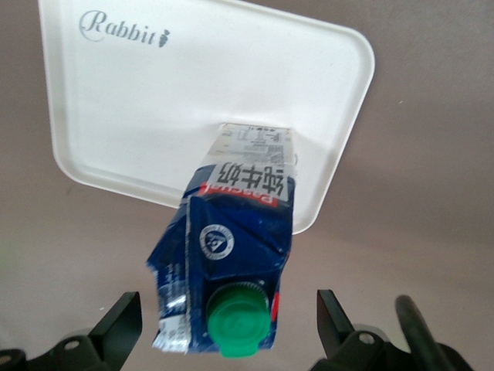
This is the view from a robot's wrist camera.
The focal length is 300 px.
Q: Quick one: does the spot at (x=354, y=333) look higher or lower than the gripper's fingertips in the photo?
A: Lower.
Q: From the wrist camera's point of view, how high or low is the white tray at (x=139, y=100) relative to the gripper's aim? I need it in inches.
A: Up by 5.1 inches.
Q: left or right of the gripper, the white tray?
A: Left.
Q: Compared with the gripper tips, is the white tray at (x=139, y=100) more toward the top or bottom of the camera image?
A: Top.
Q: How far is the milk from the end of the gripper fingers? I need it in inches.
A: About 1.3 inches.
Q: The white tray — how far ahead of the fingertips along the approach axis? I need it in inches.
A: About 6.0 inches.
